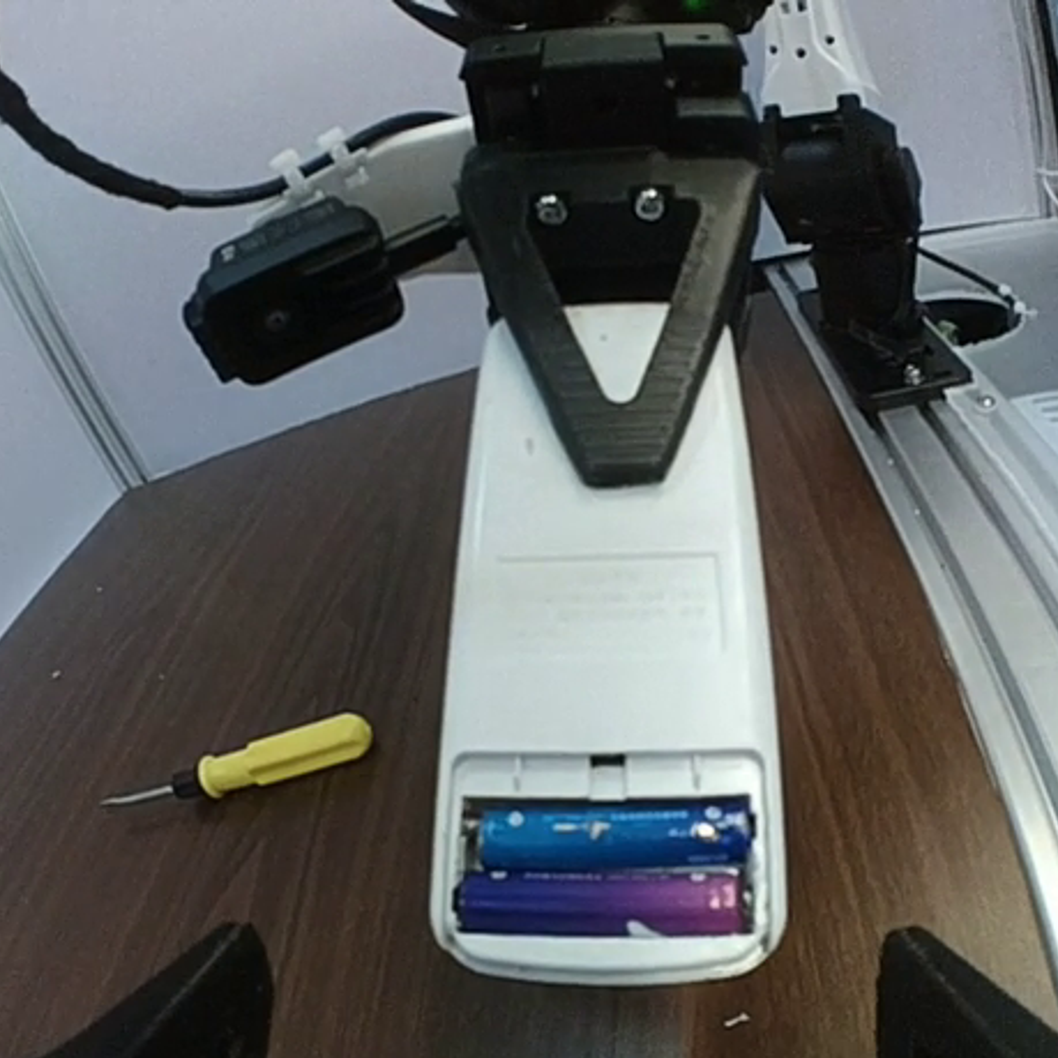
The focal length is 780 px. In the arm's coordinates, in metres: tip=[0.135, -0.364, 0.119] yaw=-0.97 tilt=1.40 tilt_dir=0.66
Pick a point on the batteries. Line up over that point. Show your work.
Batteries: at (609, 865)
Where the gripper would land: below the image
Offset right in the image: about 0.005 m
Offset up in the image: about 0.021 m
Image right, in the arm's axes = (cos(yaw), sin(yaw)) = (cos(-0.97), sin(-0.97)) = (0.565, -0.825)
Image up, in the arm's axes = (-sin(yaw), cos(yaw)) = (0.825, 0.565)
Move = offset right * image right + offset up * image up = 0.005 * (0.565, -0.825) + 0.021 * (0.825, 0.565) = (0.020, 0.008) m
Goal = tip + move = (0.135, -0.364) + (0.020, 0.008) = (0.155, -0.356) m
Distance to move = sqrt(0.020^2 + 0.008^2) = 0.022 m
Lined up to begin with (within 0.02 m)? 0.022 >= 0.02, so no
